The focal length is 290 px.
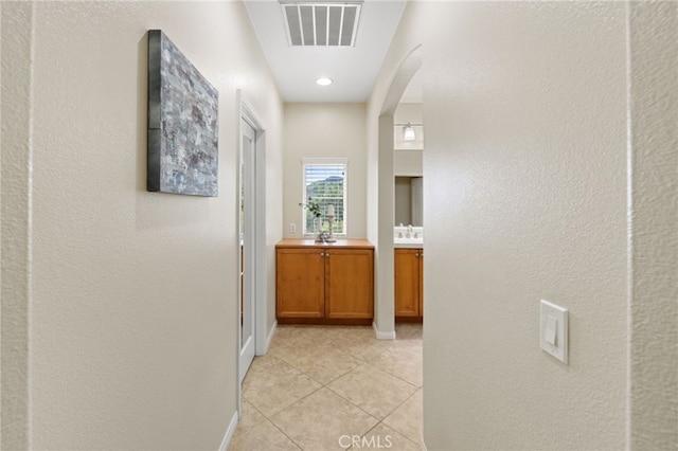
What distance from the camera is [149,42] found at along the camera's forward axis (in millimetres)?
922

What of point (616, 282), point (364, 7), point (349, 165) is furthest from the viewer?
point (349, 165)

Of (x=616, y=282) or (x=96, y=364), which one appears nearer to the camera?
(x=616, y=282)

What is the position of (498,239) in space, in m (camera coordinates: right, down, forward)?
(0.50, 0.05, 0.93)

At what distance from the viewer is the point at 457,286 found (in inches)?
48.4

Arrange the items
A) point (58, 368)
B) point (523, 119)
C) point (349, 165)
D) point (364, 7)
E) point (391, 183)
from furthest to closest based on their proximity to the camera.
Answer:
point (349, 165), point (391, 183), point (364, 7), point (523, 119), point (58, 368)

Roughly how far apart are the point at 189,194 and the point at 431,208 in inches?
44.6

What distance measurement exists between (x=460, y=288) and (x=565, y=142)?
2.31 feet

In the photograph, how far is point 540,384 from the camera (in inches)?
29.1

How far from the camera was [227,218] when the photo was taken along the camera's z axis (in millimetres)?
1698

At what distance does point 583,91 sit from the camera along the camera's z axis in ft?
1.97

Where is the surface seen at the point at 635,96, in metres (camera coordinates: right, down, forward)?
(0.48, -0.21, 0.48)

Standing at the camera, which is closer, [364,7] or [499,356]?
[499,356]

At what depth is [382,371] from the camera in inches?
98.0

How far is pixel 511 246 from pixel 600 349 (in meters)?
0.34

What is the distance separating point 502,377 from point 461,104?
979mm

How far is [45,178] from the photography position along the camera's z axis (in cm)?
59

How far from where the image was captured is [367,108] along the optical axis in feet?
12.7

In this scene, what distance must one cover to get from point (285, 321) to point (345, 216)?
5.07 feet

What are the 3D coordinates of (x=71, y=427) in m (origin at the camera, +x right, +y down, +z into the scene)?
(-0.60, 0.45, 0.66)

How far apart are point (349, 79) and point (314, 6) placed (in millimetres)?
1221

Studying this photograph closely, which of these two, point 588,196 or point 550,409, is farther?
point 550,409

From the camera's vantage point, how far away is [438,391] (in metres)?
1.43
